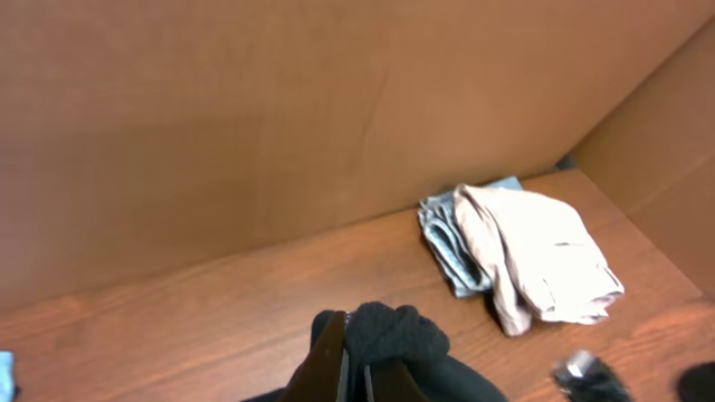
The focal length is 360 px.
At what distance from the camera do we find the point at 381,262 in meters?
0.668

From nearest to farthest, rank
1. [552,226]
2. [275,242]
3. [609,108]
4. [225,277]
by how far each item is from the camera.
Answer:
[225,277] < [275,242] < [552,226] < [609,108]

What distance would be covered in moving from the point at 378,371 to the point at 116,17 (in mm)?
299

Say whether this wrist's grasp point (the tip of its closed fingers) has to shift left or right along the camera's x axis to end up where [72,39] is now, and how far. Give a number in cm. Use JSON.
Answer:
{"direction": "left", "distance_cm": 19.9}

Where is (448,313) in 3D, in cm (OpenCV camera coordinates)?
(15.6, 19.4, 63.0)

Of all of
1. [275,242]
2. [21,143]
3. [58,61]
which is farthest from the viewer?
[275,242]

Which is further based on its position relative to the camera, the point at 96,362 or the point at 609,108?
the point at 609,108

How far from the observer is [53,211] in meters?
0.380

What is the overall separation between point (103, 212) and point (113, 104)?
0.548 feet

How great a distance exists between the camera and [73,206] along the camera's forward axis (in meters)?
0.385

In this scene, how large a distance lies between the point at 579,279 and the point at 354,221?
41.9cm

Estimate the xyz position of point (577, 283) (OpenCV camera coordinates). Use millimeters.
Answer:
(385, 143, 635)

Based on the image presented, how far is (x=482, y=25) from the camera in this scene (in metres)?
0.411

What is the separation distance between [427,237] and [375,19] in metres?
0.432

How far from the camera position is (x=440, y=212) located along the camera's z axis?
698 mm

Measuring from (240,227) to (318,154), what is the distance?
17.8 centimetres

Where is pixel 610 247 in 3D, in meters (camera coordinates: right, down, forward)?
(0.559, 0.101, 0.799)

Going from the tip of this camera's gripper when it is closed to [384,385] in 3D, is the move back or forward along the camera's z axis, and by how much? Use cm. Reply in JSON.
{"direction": "back", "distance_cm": 3.6}

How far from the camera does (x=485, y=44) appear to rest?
0.441 metres

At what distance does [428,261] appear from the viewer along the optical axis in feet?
2.258

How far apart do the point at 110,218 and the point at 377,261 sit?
41.8 cm

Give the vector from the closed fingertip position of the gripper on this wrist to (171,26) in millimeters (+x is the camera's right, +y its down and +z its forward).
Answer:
(-140, -166, 175)

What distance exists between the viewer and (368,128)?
0.483 meters

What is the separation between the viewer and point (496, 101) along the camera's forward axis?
0.560 meters

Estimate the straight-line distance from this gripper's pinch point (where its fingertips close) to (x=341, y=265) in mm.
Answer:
562

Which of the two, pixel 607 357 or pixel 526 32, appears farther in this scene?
pixel 607 357

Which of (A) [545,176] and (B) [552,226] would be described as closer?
(B) [552,226]
